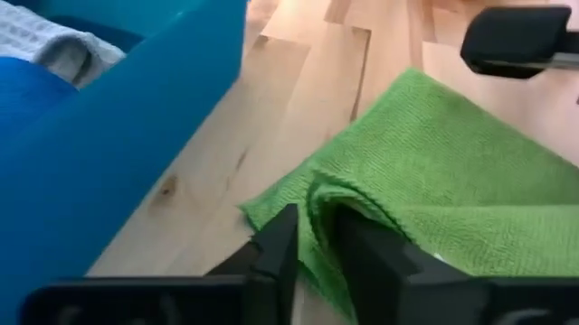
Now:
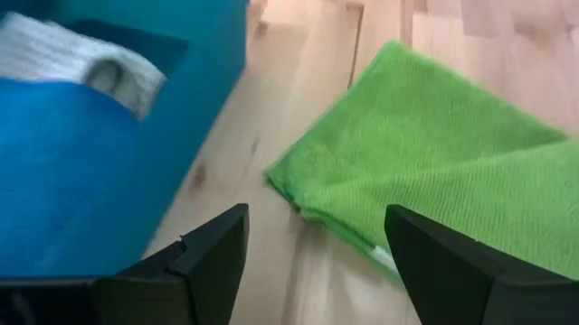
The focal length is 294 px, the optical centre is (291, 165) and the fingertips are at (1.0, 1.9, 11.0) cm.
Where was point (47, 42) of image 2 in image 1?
[12, 24]
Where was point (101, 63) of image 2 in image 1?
[63, 42]
